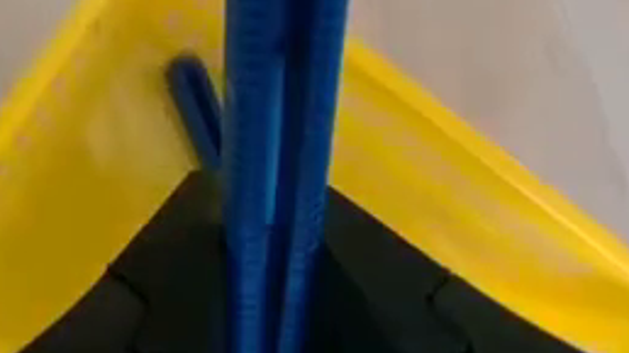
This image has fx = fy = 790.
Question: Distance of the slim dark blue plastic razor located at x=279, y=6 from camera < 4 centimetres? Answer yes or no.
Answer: no

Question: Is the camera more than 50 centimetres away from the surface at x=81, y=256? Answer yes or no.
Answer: no

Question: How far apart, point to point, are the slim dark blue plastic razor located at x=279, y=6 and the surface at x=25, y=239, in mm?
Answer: 150 millimetres

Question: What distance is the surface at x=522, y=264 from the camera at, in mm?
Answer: 215 millimetres

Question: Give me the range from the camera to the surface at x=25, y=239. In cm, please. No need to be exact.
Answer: 19 centimetres

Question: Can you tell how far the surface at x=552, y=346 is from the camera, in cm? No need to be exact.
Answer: 7 centimetres

